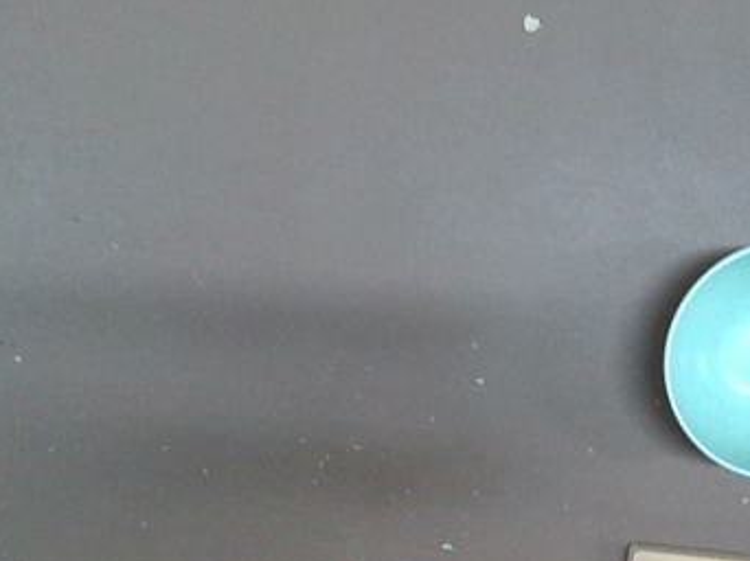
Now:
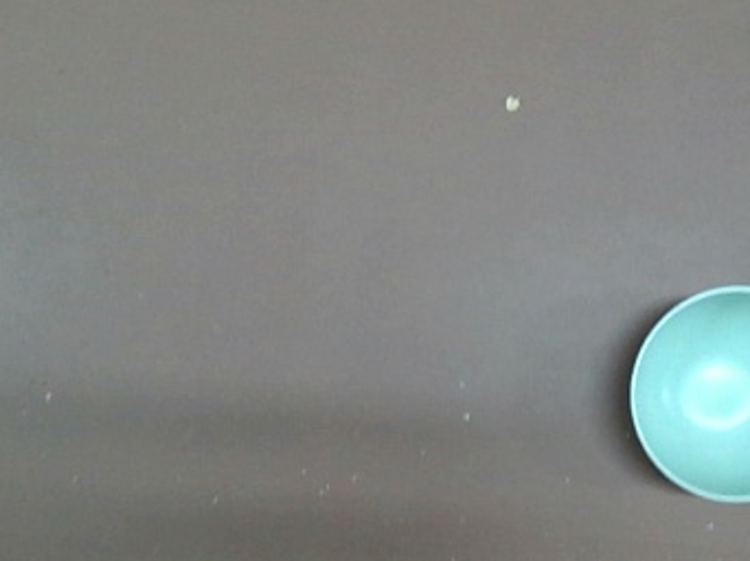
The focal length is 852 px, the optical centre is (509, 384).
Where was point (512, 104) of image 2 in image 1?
[531, 24]
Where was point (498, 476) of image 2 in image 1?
[515, 446]
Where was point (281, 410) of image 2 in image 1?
[275, 374]
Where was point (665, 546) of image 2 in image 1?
[696, 522]
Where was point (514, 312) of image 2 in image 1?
[532, 264]
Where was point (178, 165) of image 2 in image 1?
[151, 96]
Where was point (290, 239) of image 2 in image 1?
[280, 182]
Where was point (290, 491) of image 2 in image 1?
[287, 462]
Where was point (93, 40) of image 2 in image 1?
out of view
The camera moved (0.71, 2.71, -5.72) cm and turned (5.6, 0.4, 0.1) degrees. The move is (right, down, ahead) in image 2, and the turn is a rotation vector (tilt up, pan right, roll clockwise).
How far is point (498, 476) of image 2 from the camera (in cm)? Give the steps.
In image 1: (515, 446)
Lens distortion: small
Corrected for the turn = (515, 446) rotated by (-5.6, -0.4, -0.1) degrees = (509, 531)
Shift in y = 531 − 476 = 55 px
Pixels from centre = 531 − 384 = 147 px
Depth = (focal length × move down − pixels from centre × move ahead) ÷ shift = (852 × 2.71 − 147 × (-5.72)) ÷ 55 = (2308.92 − (-840.84)) ÷ 55 = 3149.76 ÷ 55 = 57.3 cm
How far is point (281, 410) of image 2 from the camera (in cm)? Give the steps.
In image 1: (275, 374)
Lens distortion: small
Corrected for the turn = (275, 374) rotated by (-5.6, -0.4, -0.1) degrees = (268, 458)
Shift in y = 458 − 410 = 48 px
Pixels from centre = 458 − 384 = 74 px
Depth = (focal length × move down − pixels from centre × move ahead) ÷ shift = (852 × 2.71 − 74 × (-5.72)) ÷ 48 = (2308.92 − (-423.28)) ÷ 48 = 2732.2 ÷ 48 = 56.9 cm
